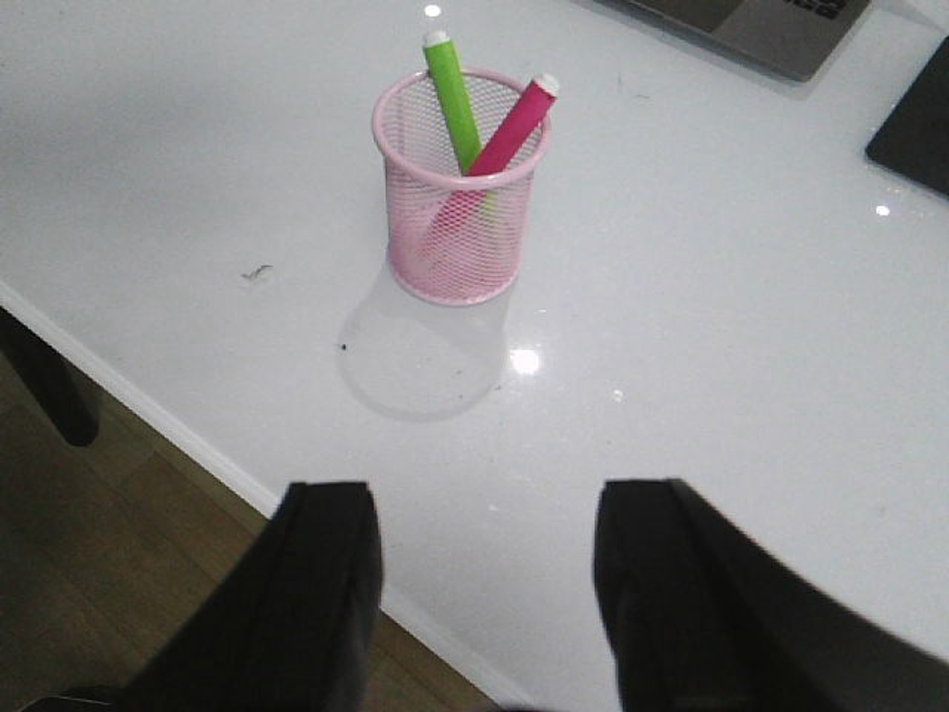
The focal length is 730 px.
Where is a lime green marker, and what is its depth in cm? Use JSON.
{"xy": [439, 48], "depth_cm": 36.2}
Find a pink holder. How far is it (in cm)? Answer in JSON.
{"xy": [455, 226], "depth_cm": 36.7}
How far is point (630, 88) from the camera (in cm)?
54.3
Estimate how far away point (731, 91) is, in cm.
54.6
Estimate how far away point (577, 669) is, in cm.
31.4
